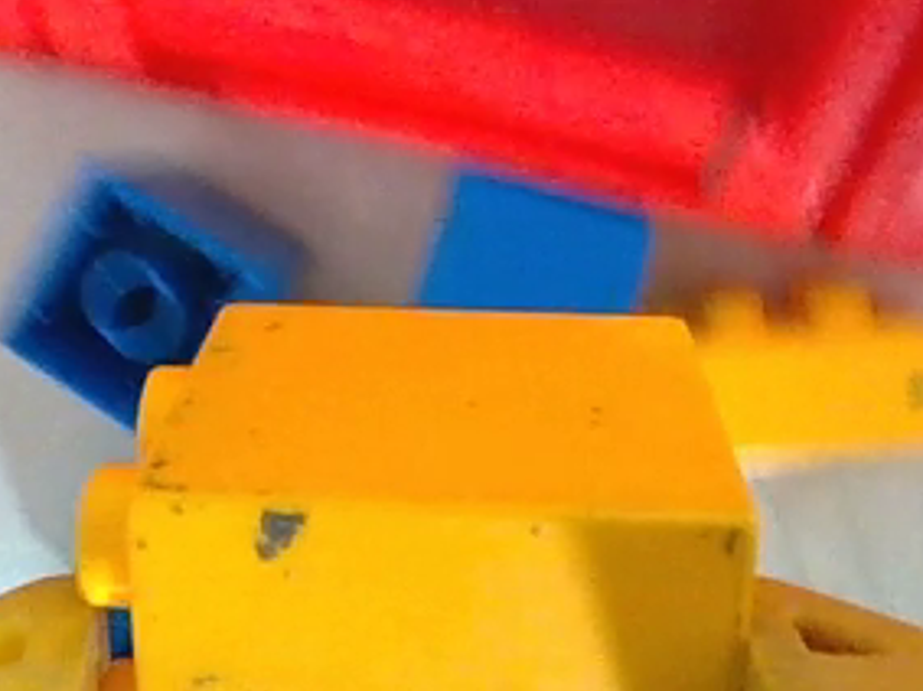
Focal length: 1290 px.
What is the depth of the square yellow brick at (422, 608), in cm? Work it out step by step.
Real size ≈ 3.7 cm
Endpoints: (130, 592), (739, 627)
Size in pixels = sqrt((739 - 130)^2 + (627 - 592)^2) = 610 px
Depth = focal length * real size / size in pixels = 1290 * 3.7 / 610 = 7.8 cm
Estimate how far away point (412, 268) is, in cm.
23.0
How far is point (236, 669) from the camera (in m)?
0.081
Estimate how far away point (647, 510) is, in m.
0.075
